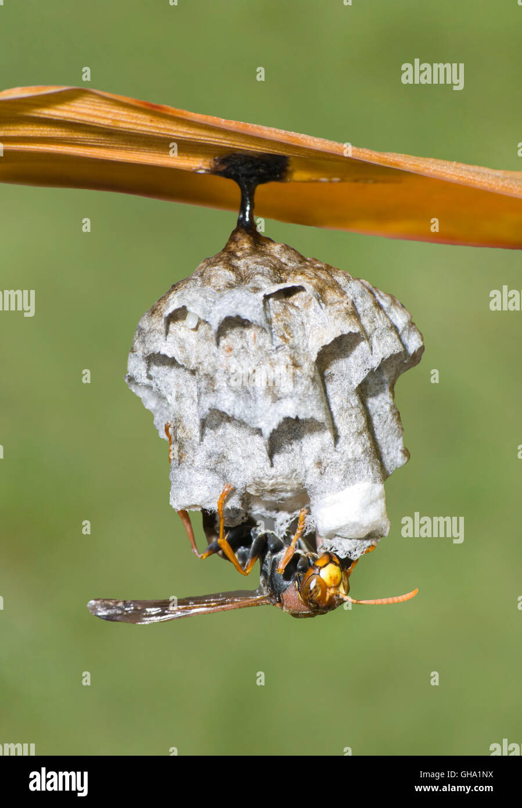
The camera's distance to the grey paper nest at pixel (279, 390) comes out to 9.7 cm.
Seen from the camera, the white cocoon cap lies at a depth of 10.1 cm.
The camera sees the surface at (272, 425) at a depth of 9.7 cm.
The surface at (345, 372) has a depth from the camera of 10.2 cm.
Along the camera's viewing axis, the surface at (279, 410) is 9.7 cm out.
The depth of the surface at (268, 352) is 9.8 cm.
